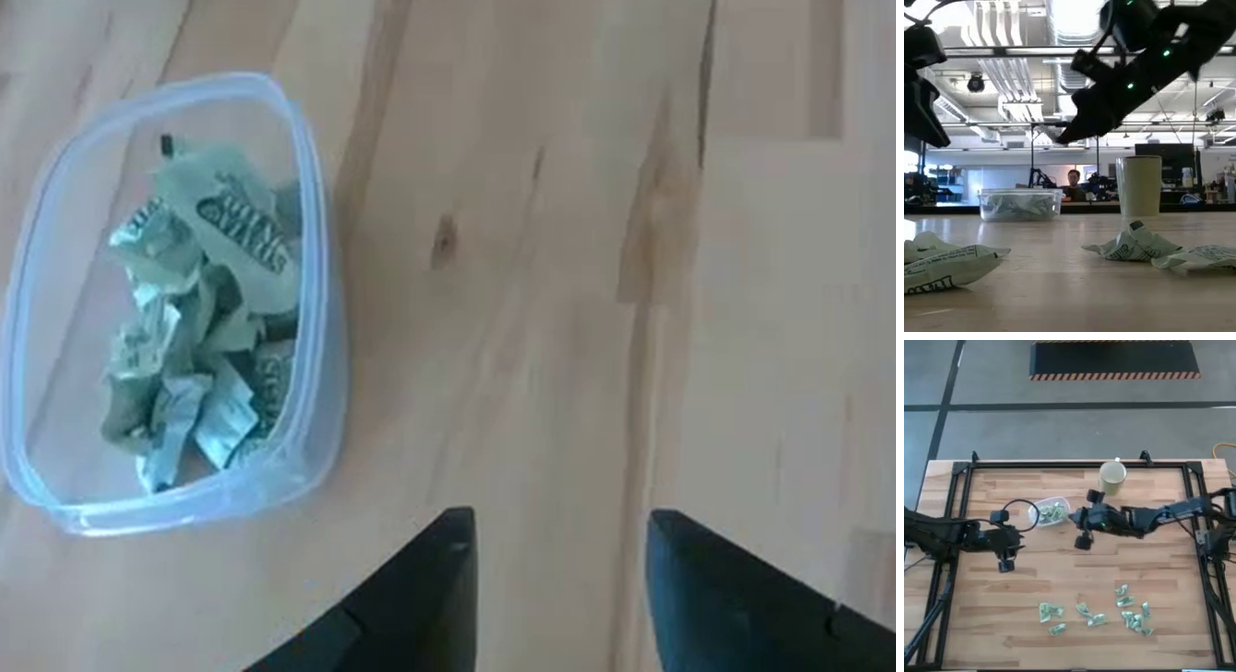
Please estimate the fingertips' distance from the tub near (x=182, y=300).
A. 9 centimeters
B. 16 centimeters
B
